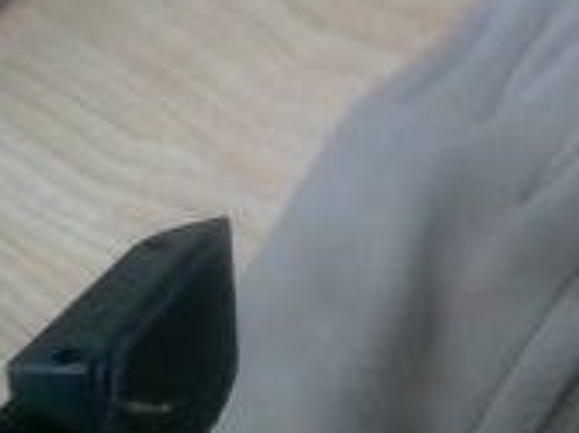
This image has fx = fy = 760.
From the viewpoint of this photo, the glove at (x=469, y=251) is 167 millimetres away.
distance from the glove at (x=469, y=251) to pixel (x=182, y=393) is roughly 97 millimetres
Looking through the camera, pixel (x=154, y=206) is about 230 millimetres away.
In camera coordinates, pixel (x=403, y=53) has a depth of 239 millimetres.
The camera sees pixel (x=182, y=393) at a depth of 86 millimetres.
